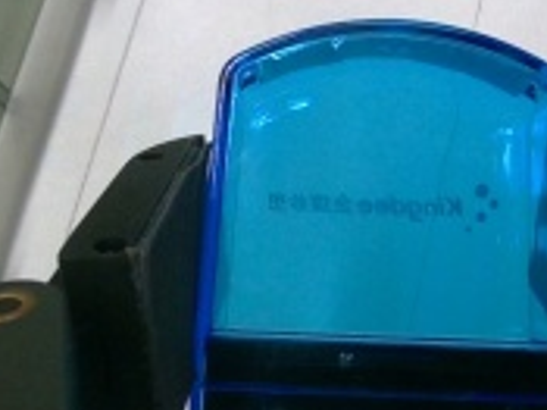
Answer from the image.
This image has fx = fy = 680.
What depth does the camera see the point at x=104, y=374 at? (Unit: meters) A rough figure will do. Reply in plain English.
The point at x=104, y=374 has a depth from the camera of 0.08 m.
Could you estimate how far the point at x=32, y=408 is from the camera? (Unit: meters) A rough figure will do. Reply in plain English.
The depth at the point at x=32, y=408 is 0.06 m.
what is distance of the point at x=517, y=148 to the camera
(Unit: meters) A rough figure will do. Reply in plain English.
The z-distance from the camera to the point at x=517, y=148 is 0.09 m.
